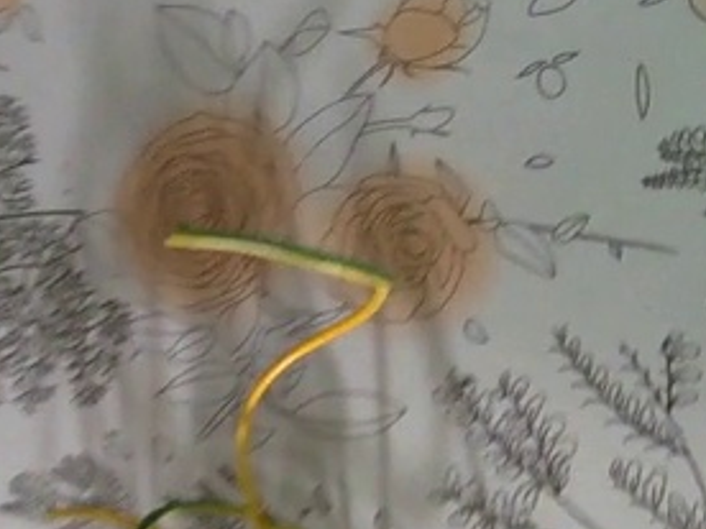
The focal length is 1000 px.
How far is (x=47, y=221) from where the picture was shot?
0.681ft

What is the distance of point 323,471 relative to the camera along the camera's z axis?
0.582 ft

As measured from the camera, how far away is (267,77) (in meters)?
0.189

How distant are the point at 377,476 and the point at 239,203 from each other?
5.7 cm

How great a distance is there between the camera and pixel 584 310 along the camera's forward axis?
0.163 m

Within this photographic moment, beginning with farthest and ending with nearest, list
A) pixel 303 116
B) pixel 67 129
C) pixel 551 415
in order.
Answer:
pixel 67 129
pixel 303 116
pixel 551 415

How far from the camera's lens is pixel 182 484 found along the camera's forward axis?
0.618 feet

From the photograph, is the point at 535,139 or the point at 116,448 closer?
the point at 535,139

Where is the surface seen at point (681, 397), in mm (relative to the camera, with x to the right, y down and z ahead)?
(49, 20, 156)

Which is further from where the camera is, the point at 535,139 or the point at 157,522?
the point at 157,522

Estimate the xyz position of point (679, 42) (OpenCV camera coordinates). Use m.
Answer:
(0.051, -0.035, 0.161)

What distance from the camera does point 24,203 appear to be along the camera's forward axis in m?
0.211

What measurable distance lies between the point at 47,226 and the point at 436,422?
0.307 feet

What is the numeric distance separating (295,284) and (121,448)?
4.9 cm

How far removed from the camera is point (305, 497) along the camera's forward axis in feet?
0.586

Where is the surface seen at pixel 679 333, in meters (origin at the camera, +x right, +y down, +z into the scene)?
(0.049, 0.010, 0.157)

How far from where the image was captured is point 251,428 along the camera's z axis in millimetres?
184

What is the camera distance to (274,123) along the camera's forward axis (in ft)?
0.617

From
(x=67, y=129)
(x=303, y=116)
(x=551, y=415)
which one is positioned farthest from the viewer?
(x=67, y=129)

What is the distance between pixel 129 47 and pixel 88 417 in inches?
3.02

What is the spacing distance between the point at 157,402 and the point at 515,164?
0.081 m

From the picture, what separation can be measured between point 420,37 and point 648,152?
4.4 cm
